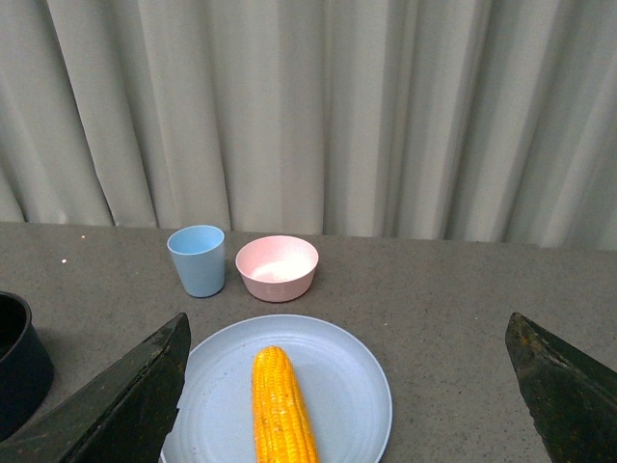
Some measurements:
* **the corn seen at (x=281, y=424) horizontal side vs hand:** left
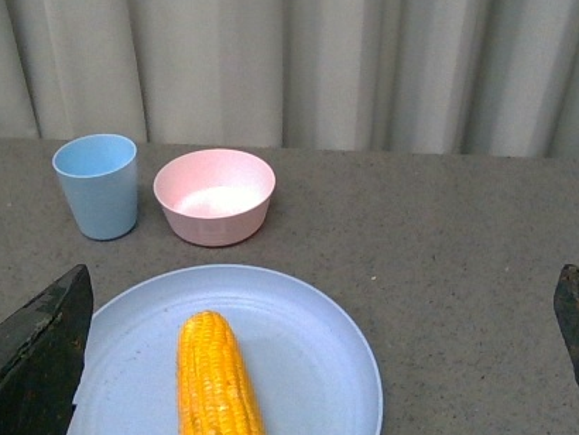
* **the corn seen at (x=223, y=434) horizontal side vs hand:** left
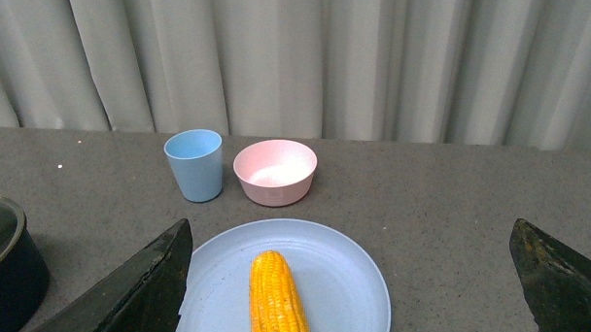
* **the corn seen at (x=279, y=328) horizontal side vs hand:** left
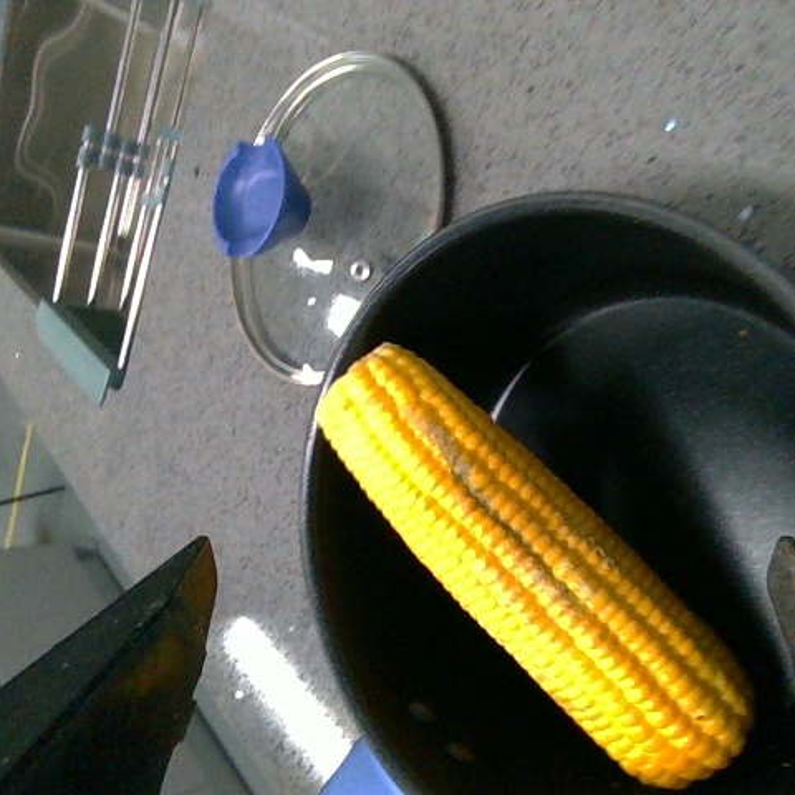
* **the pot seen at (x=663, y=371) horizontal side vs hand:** right
